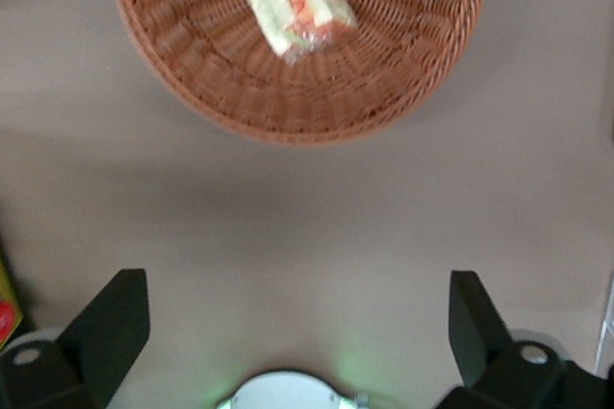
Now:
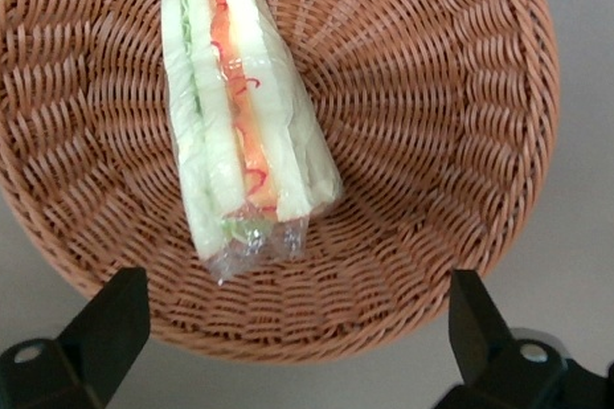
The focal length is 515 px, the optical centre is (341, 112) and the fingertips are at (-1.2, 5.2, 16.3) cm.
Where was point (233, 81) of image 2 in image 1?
out of view
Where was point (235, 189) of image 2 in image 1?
[288, 13]
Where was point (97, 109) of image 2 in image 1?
[187, 2]
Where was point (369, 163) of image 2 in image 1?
[372, 2]
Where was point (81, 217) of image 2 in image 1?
[195, 73]
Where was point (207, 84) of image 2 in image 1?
out of view
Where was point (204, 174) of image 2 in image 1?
[269, 9]
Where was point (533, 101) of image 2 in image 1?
out of view
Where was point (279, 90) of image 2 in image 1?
out of view
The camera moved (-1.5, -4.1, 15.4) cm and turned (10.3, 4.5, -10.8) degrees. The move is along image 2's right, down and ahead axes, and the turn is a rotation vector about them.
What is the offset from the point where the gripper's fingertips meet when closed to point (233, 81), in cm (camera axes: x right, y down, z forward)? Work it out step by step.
Same point in image 1: out of view, so can't triangulate
Estimated depth ≈ 21.6 cm
Right of the camera = (x − centre x) × depth ÷ focal length = (233 − 341) × 21.6 ÷ 515 = -4.5 cm
Down from the camera = (y − centre y) × depth ÷ focal length = (81 − 112) × 21.6 ÷ 515 = -1.3 cm
From the fingertips = (right, down, depth) − fingertips = (-4.5, -1.3, 21.6) − (-1.2, 5.2, 16.3) = (-3.3, -6.5, 5.3) cm
Is that point where the fingertips would close? no
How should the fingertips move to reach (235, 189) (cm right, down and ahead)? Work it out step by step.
Same point in image 1: (288, 13)
Lens distortion: small
With the camera's turn undone = (288, 13) rotated by (-10.3, -4.5, 10.8) degrees = (259, 94)
Disparity in y = 94 − 189 = -95 px
Pixels from centre = 94 − 112 = -18 px
Depth = (focal length × move down − pixels from centre × move ahead) ÷ disparity = (515 × (-4.1) − (-18) × 15.4) ÷ (-95) = (-2111.5 − (-277.2)) ÷ (-95) = -1834.3 ÷ (-95) = 19.3 cm
Right of the camera = (x − centre x) × depth ÷ focal length = (235 − 341) × 19.3 ÷ 515 = -4.0 cm
Down from the camera = (y − centre y) × depth ÷ focal length = (189 − 112) × 19.3 ÷ 515 = 2.9 cm
From the fingertips = (right, down, depth) − fingertips = (-4.0, 2.9, 19.3) − (-1.2, 5.2, 16.3) = (-2.8, -2.3, 3.0) cm
Is that point where the fingertips would close? no
